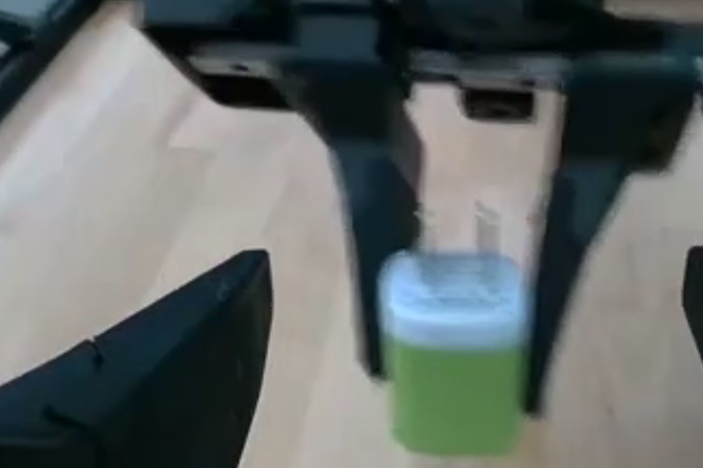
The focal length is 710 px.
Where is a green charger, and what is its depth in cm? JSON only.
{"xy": [455, 301], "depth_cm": 14.5}
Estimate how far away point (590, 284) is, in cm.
30.4
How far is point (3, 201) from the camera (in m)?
0.391
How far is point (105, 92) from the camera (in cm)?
45.1
